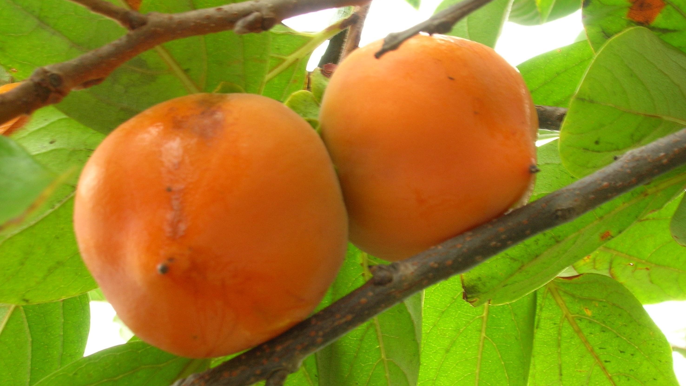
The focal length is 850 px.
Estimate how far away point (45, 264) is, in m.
0.274
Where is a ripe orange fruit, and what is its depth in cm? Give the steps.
Position in the image: (212, 221)
Edge pixels: (80, 246), (341, 199)
Size in pixels = √((341 − 80)² + (246 − 199)²) = 265 px
Actual size ≈ 6.4 cm
Distance from the camera = focal length × actual size ÷ size in pixels = 850 × 6.4 ÷ 265 = 20.5 cm
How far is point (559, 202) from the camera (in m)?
0.226
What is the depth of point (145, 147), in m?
0.205
